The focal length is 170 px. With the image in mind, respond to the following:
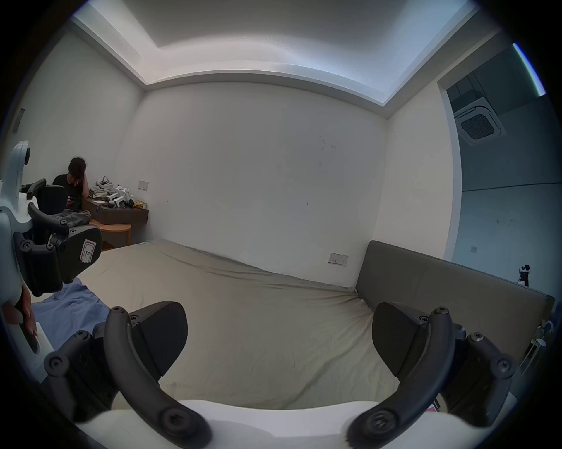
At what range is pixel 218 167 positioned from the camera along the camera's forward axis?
1.404 meters

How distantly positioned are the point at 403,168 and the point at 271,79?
1.526 metres

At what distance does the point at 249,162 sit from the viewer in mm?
1401

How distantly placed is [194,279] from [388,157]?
1.953 metres

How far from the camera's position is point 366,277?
126.9 cm

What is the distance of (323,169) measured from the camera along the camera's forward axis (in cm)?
140.2

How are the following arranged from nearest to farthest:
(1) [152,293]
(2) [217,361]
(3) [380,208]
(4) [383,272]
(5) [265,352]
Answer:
(2) [217,361] → (5) [265,352] → (1) [152,293] → (4) [383,272] → (3) [380,208]

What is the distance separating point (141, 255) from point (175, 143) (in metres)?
1.179

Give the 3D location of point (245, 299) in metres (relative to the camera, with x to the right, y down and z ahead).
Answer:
(-0.205, 0.433, 0.882)

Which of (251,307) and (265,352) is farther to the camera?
(251,307)

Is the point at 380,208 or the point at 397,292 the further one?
the point at 380,208

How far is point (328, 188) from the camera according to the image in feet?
4.625

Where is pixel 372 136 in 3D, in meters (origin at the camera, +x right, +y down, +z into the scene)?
(0.933, -0.905, 1.376)

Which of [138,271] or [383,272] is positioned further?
[383,272]

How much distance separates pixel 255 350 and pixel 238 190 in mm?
1231

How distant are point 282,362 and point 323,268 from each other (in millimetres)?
1047

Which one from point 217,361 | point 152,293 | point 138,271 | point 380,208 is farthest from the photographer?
point 380,208

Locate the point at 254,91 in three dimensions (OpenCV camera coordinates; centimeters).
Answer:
(-27.9, -139.0, 135.9)

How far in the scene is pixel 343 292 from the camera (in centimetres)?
130.2

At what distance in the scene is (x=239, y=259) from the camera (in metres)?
1.447

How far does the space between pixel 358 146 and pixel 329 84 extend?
0.702 meters

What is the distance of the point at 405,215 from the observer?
1.016 meters

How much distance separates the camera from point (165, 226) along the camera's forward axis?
1.437 m
